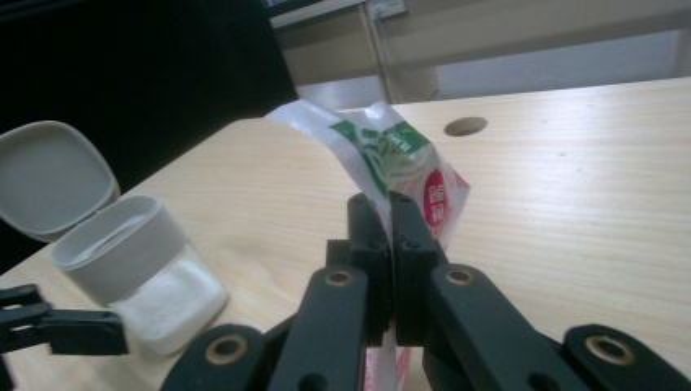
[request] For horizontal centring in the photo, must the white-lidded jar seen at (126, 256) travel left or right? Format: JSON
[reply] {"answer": "right"}
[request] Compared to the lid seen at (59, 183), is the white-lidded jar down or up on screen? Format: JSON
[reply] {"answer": "down"}
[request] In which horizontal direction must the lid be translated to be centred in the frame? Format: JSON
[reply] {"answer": "right"}
